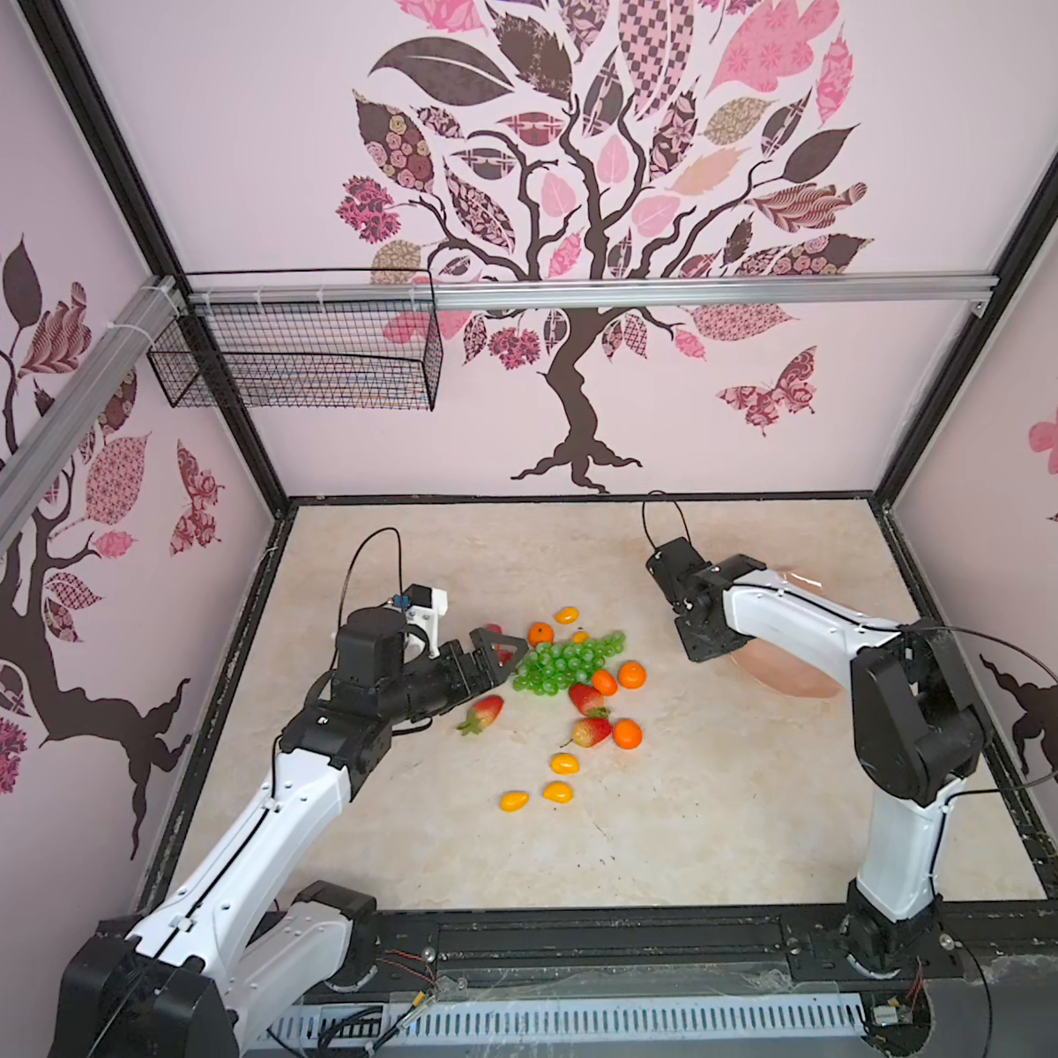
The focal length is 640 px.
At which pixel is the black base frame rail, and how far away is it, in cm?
(1025, 970), 74.5 cm
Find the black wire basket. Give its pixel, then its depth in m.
(267, 337), 0.956 m
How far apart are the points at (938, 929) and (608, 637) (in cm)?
55.3
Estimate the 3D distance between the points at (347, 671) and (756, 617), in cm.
40.9
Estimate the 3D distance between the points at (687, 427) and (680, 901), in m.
0.772
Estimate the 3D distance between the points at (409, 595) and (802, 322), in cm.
75.2
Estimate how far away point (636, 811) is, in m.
0.864
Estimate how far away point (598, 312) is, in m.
0.996
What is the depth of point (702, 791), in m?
0.885
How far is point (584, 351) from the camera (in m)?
1.048
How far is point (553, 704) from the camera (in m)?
0.959
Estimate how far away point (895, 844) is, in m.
0.593
